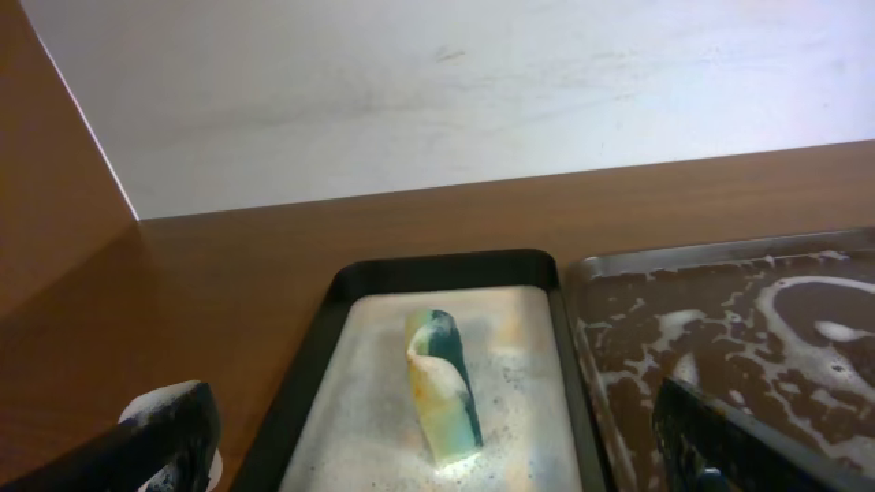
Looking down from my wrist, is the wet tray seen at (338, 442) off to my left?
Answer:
yes
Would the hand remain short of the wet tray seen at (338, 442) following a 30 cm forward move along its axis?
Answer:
no
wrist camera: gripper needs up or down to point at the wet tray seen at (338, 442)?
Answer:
down
